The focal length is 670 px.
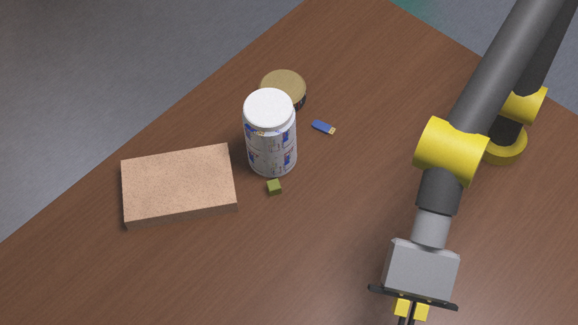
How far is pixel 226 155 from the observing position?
1111 mm

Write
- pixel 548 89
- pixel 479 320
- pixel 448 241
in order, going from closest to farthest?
pixel 479 320, pixel 448 241, pixel 548 89

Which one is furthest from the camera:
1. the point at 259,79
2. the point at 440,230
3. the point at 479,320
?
the point at 259,79

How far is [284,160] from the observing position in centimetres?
108.5

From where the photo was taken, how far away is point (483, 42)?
2.476m

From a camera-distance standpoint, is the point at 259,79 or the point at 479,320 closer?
the point at 479,320

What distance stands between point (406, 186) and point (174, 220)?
0.386m

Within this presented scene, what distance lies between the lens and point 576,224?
106.1 cm

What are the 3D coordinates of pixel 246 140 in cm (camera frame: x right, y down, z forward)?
(-6.7, -3.5, 106.6)

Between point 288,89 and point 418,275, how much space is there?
505 millimetres

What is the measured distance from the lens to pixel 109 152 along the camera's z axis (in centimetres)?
226.7

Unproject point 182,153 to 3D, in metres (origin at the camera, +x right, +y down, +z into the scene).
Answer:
(-0.179, -0.016, 1.117)

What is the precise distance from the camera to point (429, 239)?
2.502ft

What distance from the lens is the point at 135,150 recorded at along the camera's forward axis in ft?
3.812

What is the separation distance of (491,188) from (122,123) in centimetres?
154.3

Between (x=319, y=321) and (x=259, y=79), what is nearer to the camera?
(x=319, y=321)

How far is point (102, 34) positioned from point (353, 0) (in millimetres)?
1492

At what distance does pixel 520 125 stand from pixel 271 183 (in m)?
0.406

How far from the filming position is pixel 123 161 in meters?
1.112

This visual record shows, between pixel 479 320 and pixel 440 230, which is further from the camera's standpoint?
pixel 479 320

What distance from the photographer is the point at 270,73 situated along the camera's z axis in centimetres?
119.8

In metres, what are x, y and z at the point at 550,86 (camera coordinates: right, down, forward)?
(0.924, -0.268, 2.358)

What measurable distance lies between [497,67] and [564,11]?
0.722 feet
